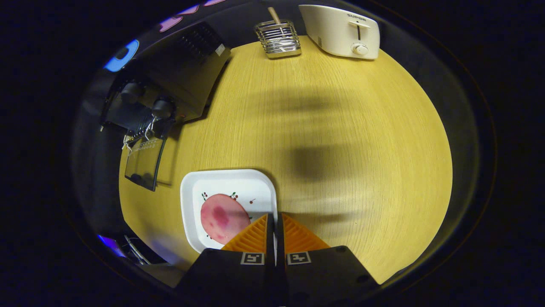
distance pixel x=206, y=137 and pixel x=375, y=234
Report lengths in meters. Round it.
~0.29 m
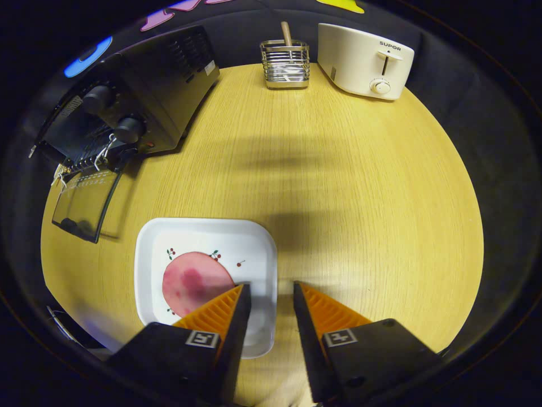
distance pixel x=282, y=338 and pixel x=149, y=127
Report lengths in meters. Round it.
~0.28 m
